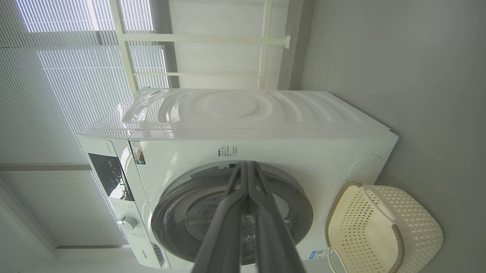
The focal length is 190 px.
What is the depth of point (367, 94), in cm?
64.3
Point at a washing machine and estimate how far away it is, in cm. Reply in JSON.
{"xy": [266, 124], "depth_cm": 52.9}
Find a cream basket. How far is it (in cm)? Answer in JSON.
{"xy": [379, 231], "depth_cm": 59.3}
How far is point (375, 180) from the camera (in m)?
0.576
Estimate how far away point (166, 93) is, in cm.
72.9
